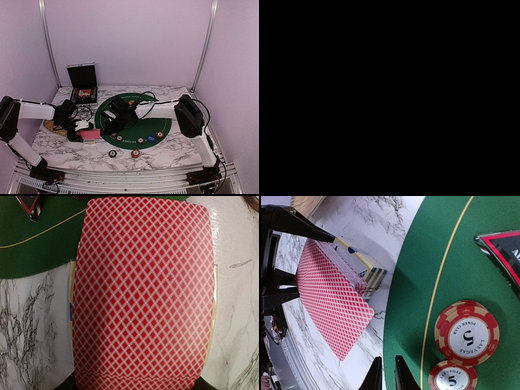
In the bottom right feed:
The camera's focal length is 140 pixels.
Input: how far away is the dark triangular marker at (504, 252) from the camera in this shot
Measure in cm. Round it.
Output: Its depth is about 6 cm.
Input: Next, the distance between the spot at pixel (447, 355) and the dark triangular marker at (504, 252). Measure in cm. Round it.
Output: Estimated: 8 cm.
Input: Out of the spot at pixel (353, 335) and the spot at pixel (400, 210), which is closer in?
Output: The closer one is the spot at pixel (353, 335).
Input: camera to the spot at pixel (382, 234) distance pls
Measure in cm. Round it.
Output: 13 cm.
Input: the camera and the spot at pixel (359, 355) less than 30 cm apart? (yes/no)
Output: Yes
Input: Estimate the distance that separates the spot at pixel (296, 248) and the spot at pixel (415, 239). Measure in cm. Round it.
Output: Just about 26 cm.
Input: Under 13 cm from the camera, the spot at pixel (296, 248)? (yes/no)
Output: No
